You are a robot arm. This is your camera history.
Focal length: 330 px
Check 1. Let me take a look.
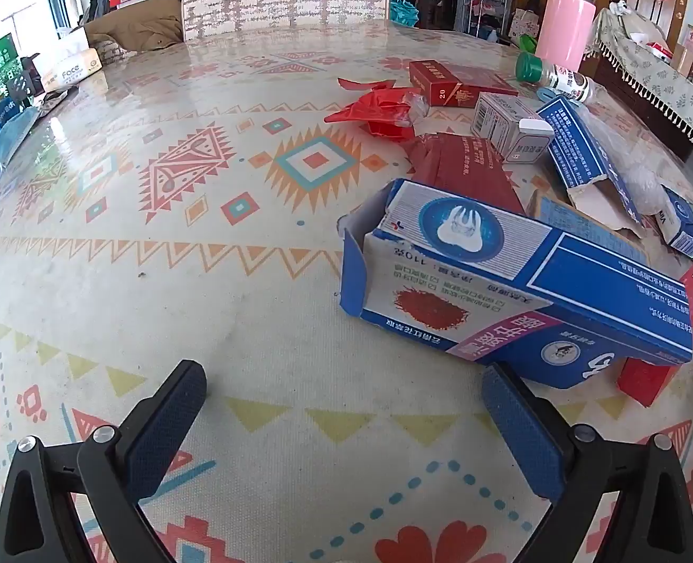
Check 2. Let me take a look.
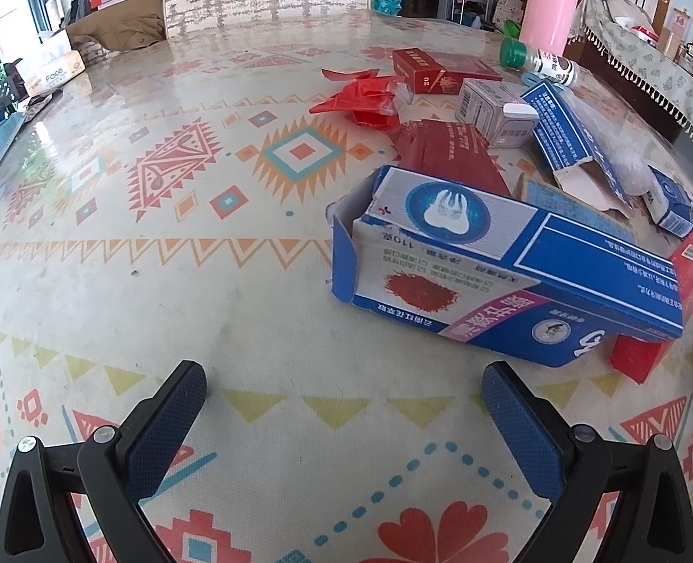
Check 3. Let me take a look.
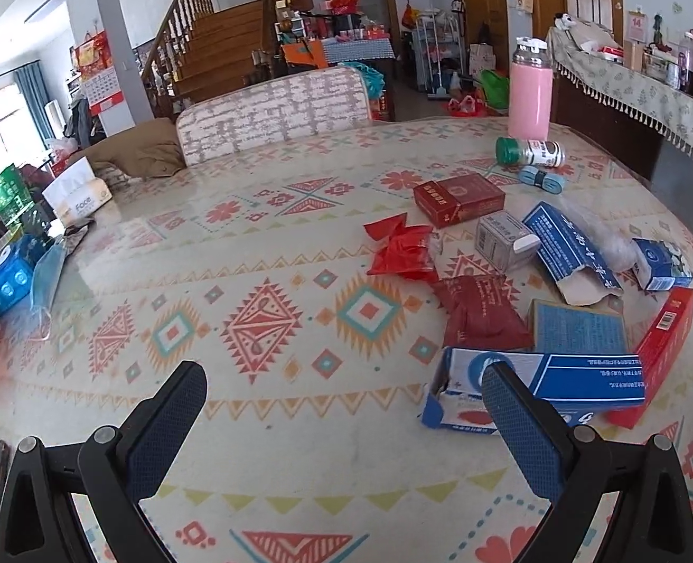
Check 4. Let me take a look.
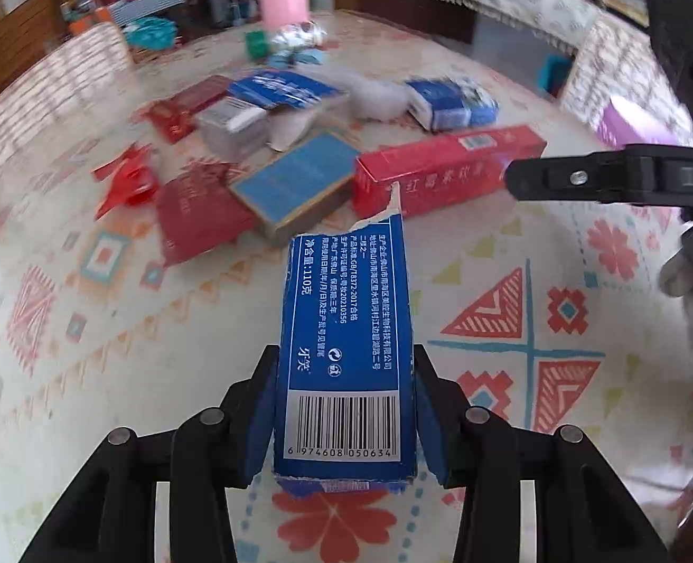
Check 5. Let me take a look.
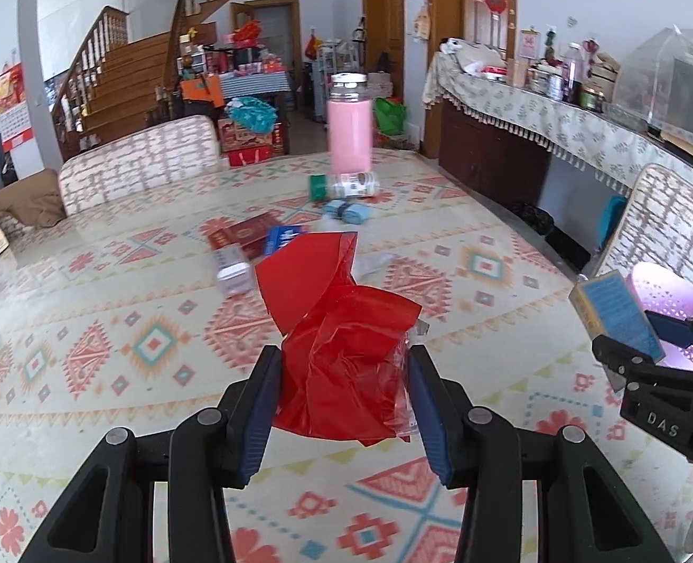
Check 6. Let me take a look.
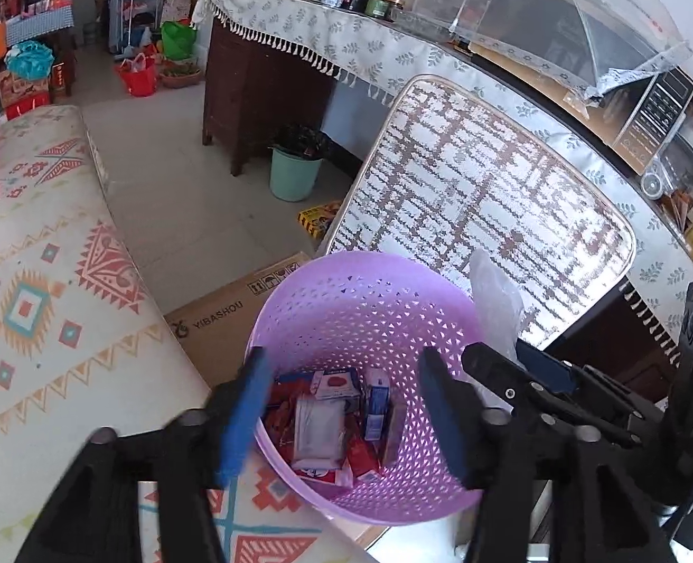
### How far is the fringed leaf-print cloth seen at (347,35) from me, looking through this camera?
693 mm

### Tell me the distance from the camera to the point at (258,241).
1257 mm

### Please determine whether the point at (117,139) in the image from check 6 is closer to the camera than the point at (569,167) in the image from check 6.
no

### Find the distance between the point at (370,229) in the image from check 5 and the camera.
422 mm

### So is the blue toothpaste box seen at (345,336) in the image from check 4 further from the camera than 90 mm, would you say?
yes

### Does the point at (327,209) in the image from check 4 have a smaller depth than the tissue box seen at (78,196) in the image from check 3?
yes

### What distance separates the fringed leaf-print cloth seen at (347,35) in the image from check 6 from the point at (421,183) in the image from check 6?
583 mm

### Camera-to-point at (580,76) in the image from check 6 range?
367 mm

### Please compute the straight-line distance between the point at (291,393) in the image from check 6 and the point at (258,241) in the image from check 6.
997 mm

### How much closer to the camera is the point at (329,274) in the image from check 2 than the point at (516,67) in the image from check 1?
154 mm

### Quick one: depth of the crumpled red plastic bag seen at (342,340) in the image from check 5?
115 mm

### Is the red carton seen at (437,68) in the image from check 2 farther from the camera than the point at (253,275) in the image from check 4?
yes

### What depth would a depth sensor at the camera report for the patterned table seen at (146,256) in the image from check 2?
145 mm

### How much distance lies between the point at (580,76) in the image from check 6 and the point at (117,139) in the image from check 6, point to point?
2081 mm

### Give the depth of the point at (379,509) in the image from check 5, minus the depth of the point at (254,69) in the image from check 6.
-880 mm

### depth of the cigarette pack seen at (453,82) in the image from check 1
219 mm

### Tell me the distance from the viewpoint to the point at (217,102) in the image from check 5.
2222 mm

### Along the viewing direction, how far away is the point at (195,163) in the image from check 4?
231 mm

